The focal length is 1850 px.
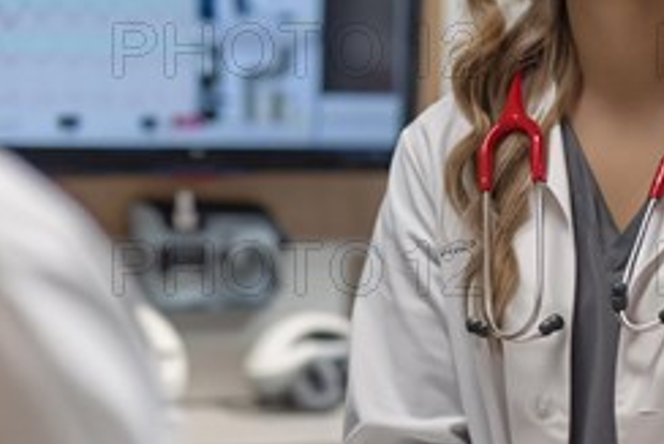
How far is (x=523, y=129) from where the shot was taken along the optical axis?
6.14ft

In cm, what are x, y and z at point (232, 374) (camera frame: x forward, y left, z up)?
(365, 19, -30)

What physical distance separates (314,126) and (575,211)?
1.72 metres

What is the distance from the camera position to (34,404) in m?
0.68

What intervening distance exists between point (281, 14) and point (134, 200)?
0.45m

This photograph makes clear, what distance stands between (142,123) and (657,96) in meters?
1.69

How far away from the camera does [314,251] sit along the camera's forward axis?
3707 millimetres

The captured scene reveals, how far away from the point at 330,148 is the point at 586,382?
1.82 m

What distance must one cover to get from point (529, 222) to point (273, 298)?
1.86 metres

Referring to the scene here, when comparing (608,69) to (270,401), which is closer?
(608,69)

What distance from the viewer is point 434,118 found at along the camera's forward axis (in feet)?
6.45

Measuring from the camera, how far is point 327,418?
344 centimetres

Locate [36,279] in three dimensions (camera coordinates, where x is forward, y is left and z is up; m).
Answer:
(0.69, 0.11, -0.02)

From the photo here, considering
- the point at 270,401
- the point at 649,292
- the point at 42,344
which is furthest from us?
the point at 270,401

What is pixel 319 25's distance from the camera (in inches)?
139

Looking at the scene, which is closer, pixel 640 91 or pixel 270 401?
pixel 640 91

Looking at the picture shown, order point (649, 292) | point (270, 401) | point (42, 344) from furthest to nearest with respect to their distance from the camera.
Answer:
point (270, 401)
point (649, 292)
point (42, 344)

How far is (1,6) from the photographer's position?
329cm

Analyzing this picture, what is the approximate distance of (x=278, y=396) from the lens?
345 centimetres

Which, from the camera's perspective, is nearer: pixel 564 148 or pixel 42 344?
pixel 42 344

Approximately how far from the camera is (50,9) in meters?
3.32

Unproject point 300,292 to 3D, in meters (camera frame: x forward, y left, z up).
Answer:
(3.71, 0.06, -0.14)

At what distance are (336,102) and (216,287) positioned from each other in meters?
0.42
